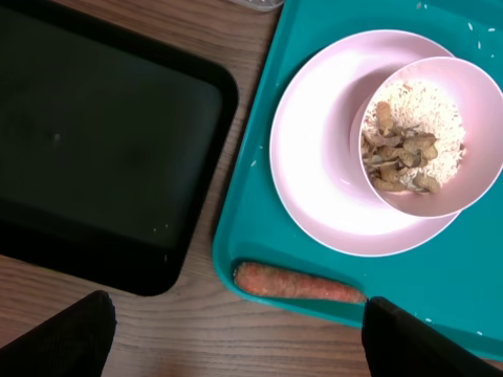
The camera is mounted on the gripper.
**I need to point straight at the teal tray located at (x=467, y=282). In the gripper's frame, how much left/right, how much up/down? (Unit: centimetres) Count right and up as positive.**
(+22.2, -15.3)

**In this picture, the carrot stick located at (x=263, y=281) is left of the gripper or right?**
right

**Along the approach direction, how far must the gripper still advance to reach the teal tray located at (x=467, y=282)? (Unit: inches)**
7.3

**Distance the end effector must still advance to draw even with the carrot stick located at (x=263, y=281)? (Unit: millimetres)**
153

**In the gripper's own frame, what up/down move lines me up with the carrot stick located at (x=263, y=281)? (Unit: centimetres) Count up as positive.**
-12.2

